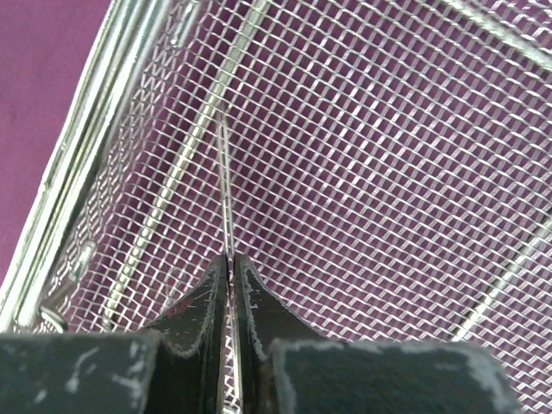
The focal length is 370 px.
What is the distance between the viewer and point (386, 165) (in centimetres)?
16.4

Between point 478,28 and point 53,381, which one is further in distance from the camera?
point 478,28

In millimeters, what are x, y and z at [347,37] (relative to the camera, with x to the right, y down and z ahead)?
(28, -67, 150)

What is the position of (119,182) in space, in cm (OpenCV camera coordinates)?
(-6.7, -1.0, 15.3)

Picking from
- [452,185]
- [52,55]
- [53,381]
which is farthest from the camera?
[452,185]

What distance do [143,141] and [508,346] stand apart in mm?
201

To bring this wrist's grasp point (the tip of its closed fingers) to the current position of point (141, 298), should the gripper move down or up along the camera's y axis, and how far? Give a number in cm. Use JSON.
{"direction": "down", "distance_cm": 2.2}

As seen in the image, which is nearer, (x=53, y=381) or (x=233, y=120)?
(x=53, y=381)

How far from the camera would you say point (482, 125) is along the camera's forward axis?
0.163 meters

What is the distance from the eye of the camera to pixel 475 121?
162 mm

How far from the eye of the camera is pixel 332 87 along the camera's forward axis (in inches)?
6.04

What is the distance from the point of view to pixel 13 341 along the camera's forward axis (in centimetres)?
3.1

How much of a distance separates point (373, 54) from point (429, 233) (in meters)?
0.082

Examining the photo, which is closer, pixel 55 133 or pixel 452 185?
pixel 55 133

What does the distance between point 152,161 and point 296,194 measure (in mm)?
64

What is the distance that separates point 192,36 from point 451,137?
114 mm

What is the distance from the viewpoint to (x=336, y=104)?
156 millimetres

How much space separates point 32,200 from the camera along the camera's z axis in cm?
15.4

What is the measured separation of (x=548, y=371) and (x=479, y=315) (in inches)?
2.06

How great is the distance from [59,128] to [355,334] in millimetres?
164

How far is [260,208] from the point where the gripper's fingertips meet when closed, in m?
0.029

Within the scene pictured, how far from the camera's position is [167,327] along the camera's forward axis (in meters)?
0.075

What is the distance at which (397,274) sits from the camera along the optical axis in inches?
7.03

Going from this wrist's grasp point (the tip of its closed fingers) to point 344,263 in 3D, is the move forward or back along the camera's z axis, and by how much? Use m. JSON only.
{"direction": "forward", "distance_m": 0.028}

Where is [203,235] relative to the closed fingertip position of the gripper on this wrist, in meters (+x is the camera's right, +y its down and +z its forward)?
(-0.015, -0.009, 0.017)

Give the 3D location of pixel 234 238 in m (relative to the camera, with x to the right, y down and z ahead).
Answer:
(-0.019, 0.014, 0.166)

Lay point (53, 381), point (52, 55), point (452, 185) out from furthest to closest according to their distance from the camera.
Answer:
point (452, 185), point (52, 55), point (53, 381)
